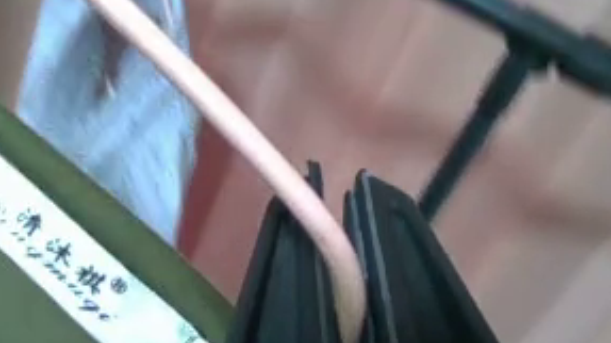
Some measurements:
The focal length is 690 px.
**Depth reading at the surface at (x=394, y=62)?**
67.4 cm

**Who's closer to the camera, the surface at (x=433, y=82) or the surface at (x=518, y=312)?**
the surface at (x=433, y=82)

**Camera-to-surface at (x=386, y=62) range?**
67.7 cm

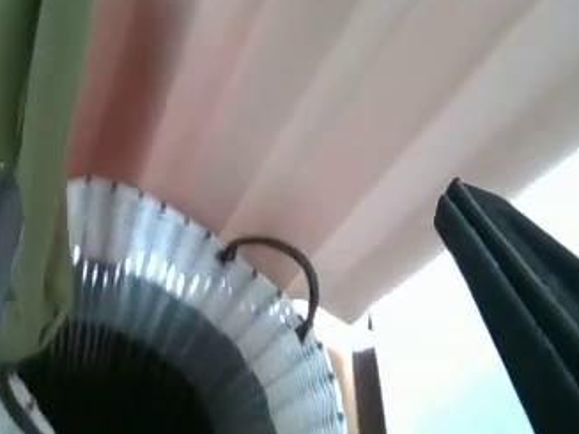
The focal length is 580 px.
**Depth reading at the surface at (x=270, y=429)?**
76.0 cm

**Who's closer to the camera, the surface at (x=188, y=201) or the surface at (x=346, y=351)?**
the surface at (x=188, y=201)

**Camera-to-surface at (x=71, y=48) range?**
26.6 cm

